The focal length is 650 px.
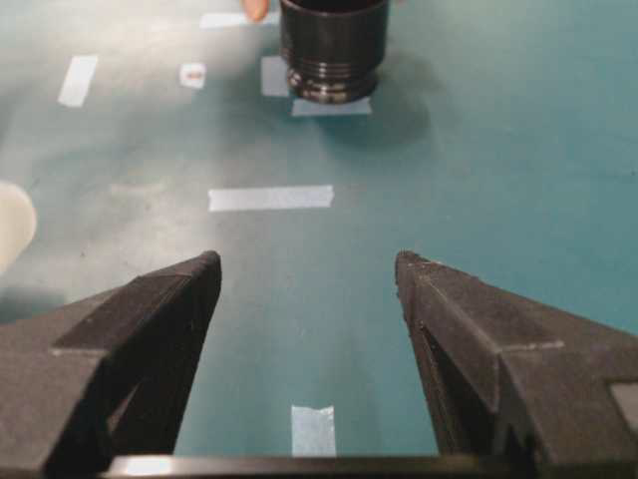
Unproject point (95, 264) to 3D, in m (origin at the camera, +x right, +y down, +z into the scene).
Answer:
(-0.114, 0.008, 0.336)

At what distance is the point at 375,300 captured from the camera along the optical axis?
322mm

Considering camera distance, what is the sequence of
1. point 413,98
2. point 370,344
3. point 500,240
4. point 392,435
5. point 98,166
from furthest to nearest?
point 413,98
point 98,166
point 500,240
point 370,344
point 392,435

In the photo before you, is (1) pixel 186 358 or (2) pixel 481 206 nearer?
(1) pixel 186 358

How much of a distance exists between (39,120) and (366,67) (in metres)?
0.216

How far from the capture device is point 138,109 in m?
0.429

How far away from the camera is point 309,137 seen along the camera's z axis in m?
0.409

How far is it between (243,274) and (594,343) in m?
0.253

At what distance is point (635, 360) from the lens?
0.086 m

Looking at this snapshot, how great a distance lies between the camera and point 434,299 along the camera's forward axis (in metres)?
0.120

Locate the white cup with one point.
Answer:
(10,235)

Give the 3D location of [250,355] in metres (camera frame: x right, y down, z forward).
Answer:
(-0.030, 0.049, 0.301)

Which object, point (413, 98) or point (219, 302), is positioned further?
point (413, 98)

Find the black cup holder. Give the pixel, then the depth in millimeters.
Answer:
[333,45], 408 millimeters

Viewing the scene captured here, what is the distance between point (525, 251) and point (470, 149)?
0.288ft

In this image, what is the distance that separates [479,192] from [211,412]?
0.198 meters

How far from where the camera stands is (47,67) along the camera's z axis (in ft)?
1.521

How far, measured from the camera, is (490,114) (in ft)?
1.399

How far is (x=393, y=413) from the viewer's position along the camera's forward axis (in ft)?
0.922
